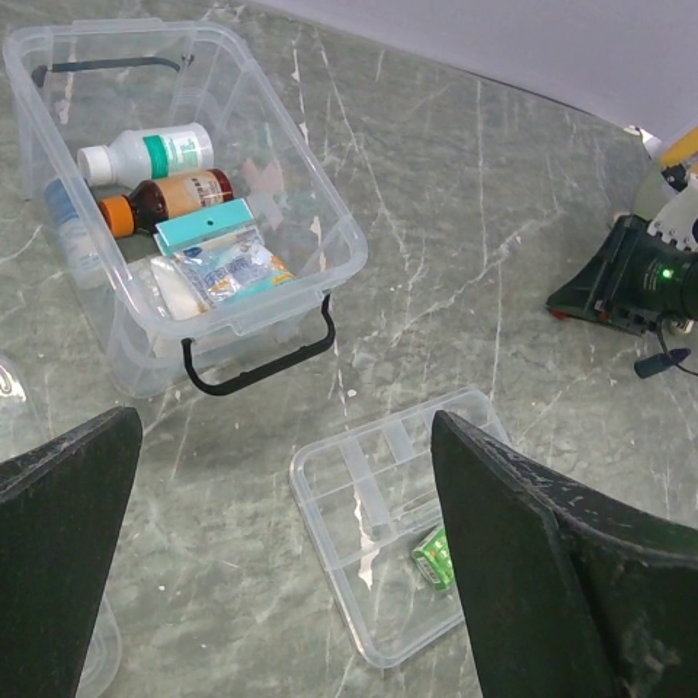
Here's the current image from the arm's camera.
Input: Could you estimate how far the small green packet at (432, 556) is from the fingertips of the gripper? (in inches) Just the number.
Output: 12.5
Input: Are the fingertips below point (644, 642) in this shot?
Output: no
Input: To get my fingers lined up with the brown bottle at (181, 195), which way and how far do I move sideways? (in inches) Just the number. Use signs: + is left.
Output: 3.9
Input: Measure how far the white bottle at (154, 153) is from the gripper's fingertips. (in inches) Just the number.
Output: 14.0
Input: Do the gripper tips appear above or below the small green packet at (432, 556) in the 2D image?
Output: above
